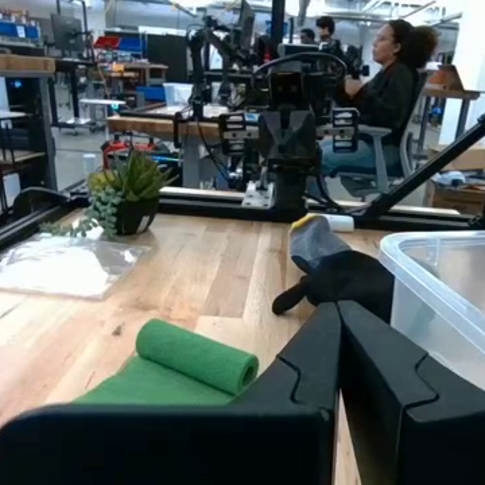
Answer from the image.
how far from the dark glove at pixel (349,276) are the gripper tips right now
In cm, please. Number only. 36.8
In gripper coordinates, how is the green fabric at pixel (209,361) offset from the fingertips? In cm, please. Number only. Use signs: + is right and up and forward. -8.6, -15.6, 20.8
